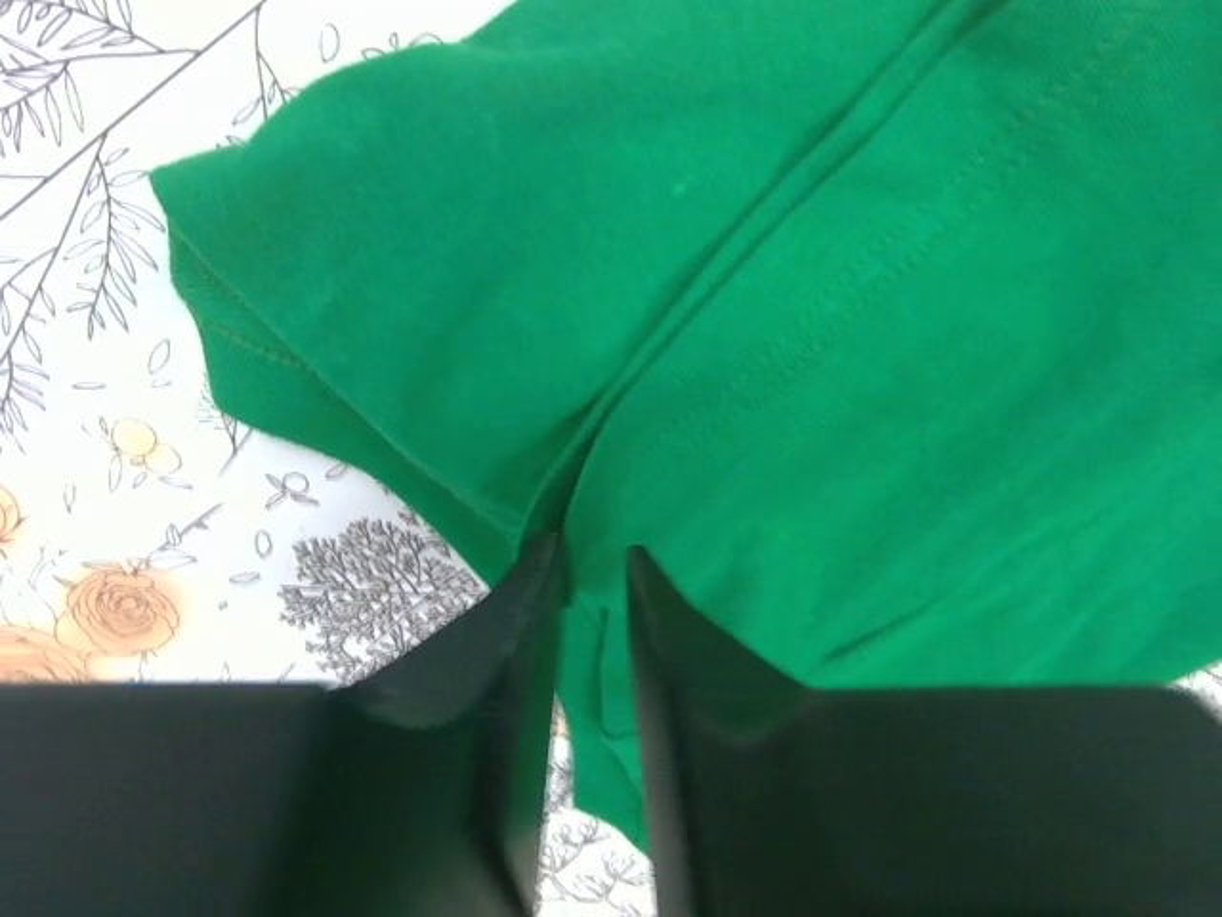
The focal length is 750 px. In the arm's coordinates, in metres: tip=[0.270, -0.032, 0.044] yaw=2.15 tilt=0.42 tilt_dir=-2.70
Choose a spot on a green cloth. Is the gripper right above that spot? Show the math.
Green cloth: at (821, 300)
Where the gripper would land: (586, 527)
Error right in the image ≈ 0.043 m
Error up in the image ≈ 0.048 m
Image right, in the arm's axes = (cos(yaw), sin(yaw)) = (cos(2.15), sin(2.15)) = (-0.547, 0.837)
Image up, in the arm's axes = (-sin(yaw), cos(yaw)) = (-0.837, -0.547)
Move = error right × image right + error up × image up = 0.043 × (-0.547, 0.837) + 0.048 × (-0.837, -0.547) = (-0.064, 0.010) m
Goal = tip + move = (0.270, -0.032) + (-0.064, 0.010) = (0.206, -0.022) m
Length of the move = √((-0.064)² + 0.010²) = 0.065 m
Lined up (within 0.02 m)? 0.065 ≥ 0.02, so no
